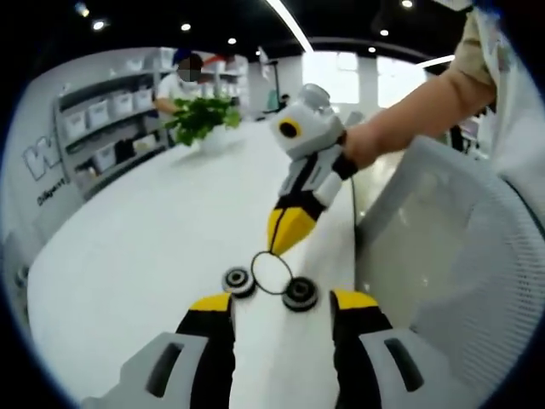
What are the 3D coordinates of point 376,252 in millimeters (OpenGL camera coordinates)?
(155, -67, -252)

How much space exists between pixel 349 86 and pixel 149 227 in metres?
5.043

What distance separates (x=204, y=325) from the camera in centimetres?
6.8

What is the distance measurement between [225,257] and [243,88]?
4.356 meters

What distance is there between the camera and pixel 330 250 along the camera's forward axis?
0.866 ft

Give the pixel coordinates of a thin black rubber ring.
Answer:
(255,273)

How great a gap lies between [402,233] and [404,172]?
87mm

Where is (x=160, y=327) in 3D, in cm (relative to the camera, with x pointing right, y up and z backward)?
(-15.6, -15.5, -16.4)

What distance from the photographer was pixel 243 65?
322.3cm

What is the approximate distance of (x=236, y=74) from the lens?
2.985 metres

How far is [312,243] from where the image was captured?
0.917 ft

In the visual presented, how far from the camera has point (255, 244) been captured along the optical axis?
0.945 ft

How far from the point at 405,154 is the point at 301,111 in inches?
6.58

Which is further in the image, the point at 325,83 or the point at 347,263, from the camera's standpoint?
the point at 325,83

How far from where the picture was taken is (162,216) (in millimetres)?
381

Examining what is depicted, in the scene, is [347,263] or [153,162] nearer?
[347,263]

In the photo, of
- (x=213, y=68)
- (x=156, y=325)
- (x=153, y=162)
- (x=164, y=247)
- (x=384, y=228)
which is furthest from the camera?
(x=213, y=68)

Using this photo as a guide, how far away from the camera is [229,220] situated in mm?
346
